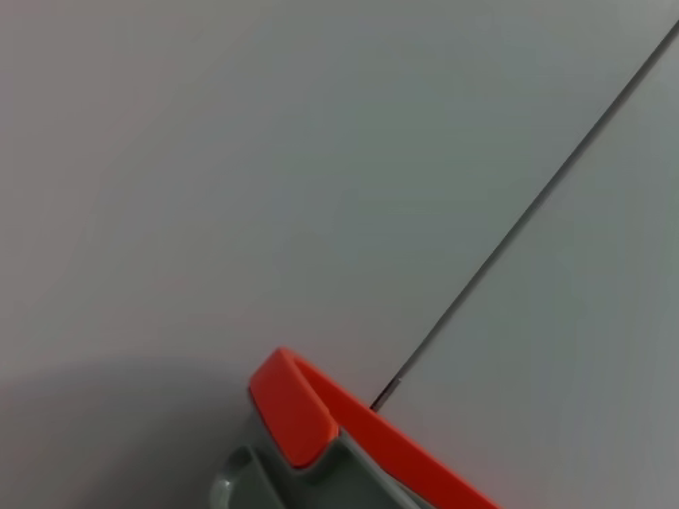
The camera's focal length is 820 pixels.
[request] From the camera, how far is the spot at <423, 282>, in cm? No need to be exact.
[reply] Depth: 49 centimeters.
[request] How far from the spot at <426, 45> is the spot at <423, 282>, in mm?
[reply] Around 138 millimeters.
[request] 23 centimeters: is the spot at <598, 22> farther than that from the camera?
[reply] Yes
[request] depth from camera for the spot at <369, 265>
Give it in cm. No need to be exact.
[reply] About 48 centimeters from the camera.
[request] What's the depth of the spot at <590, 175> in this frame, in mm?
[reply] Depth: 521 millimeters.
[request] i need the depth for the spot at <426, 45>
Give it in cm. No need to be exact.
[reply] Its depth is about 46 centimeters.
